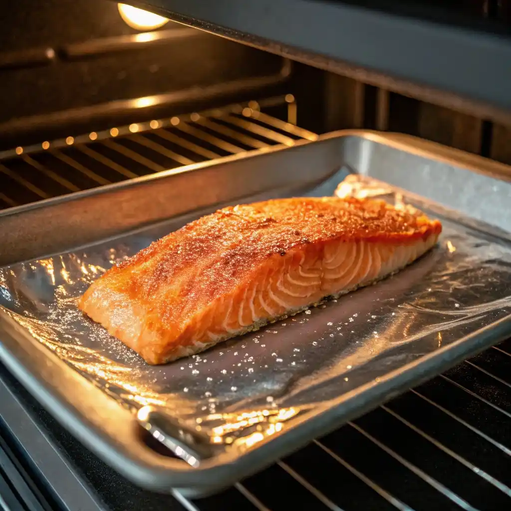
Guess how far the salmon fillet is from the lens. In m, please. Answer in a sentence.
The estimated depth of the salmon fillet from the camera is 0.681 m.

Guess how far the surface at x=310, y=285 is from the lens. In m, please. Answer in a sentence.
The estimated depth of the surface at x=310, y=285 from the camera is 0.708 m.

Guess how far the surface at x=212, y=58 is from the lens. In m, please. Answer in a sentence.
The estimated depth of the surface at x=212, y=58 from the camera is 0.977 m.

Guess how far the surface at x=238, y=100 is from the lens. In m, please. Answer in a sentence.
The estimated depth of the surface at x=238, y=100 from the camera is 1.007 m.

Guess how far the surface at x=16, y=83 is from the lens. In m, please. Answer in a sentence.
The estimated depth of the surface at x=16, y=83 from the camera is 0.869 m.

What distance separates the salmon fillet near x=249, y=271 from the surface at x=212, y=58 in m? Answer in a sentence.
The salmon fillet near x=249, y=271 and the surface at x=212, y=58 are 0.356 m apart.

